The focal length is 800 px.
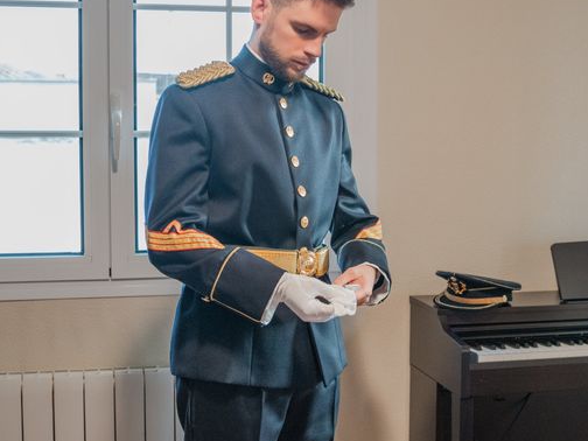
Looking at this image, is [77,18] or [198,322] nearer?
[198,322]

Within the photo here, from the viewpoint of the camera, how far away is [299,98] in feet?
5.45

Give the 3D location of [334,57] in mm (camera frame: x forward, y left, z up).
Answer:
(2338, -118, 476)

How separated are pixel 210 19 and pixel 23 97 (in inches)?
22.6

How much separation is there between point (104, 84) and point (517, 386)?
4.51ft

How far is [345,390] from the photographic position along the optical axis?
242 cm

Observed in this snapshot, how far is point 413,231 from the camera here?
7.95 feet

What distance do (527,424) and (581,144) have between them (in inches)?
34.9

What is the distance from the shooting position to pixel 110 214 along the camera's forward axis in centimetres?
229

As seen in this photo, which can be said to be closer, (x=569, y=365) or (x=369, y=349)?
(x=569, y=365)

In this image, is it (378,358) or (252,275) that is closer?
(252,275)

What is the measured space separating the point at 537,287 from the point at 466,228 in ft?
1.01

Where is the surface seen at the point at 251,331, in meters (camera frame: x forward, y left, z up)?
(1.53, 0.08, -0.21)

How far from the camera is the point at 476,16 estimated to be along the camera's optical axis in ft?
7.88

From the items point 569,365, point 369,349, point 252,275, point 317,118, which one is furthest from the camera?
point 369,349

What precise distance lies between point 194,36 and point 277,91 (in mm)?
815

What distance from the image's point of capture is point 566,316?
7.19ft

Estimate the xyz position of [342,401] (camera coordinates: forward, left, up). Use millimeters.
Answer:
(2422, -145, -543)

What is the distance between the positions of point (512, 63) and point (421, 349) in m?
0.91

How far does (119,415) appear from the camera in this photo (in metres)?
2.21

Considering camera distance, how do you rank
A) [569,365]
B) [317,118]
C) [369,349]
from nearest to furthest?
[317,118]
[569,365]
[369,349]

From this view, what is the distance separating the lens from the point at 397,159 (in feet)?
7.86

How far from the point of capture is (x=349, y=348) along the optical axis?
241cm
